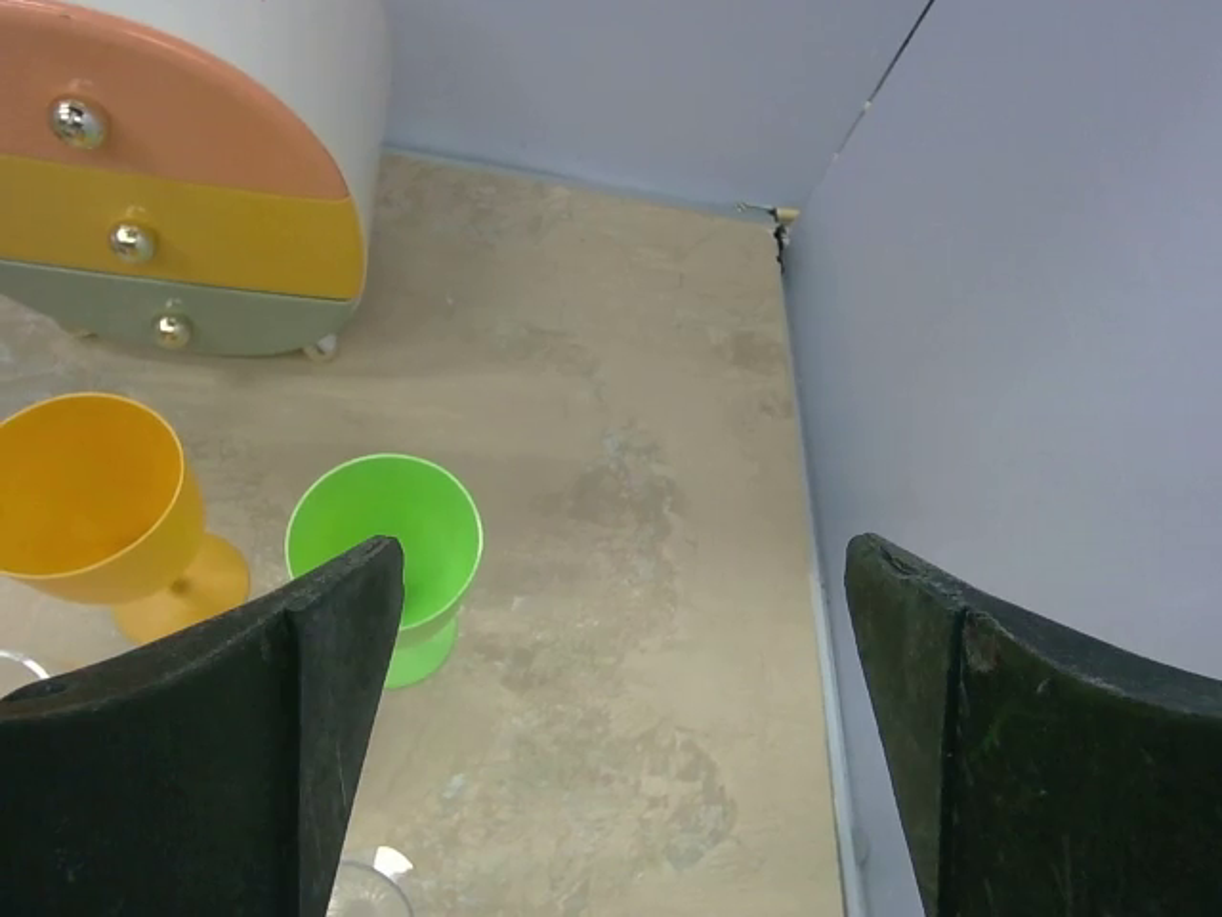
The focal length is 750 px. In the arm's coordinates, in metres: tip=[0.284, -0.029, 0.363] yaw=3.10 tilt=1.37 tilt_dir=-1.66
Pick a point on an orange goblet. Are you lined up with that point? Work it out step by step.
Orange goblet: pixel (100, 491)
Going straight down, the gripper lands at: (490, 752)
Error right in the picture ≈ -0.205 m
Error up in the picture ≈ 0.103 m
Picture right, in the arm's axes = (cos(yaw), sin(yaw)) = (cos(3.10), sin(3.10)) = (-0.999, 0.042)
Picture up, in the arm's axes = (-sin(yaw), cos(yaw)) = (-0.042, -0.999)
Move = error right × picture right + error up × picture up = -0.205 × (-0.999, 0.042) + 0.103 × (-0.042, -0.999) = (0.200, -0.112) m
Target = tip + move = (0.284, -0.029) + (0.200, -0.112) = (0.484, -0.141) m
Distance to move = √(0.200² + (-0.112)²) = 0.229 m
Lined up (within 0.02 m)? 0.229 ≥ 0.02, so no
